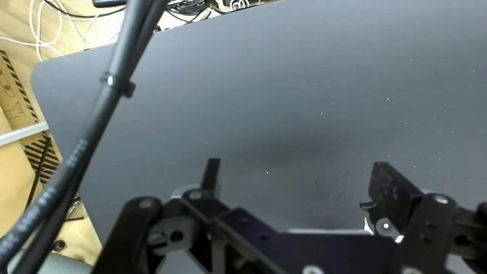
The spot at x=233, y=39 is 0.0 inches above the table.
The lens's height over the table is 21.2 inches.
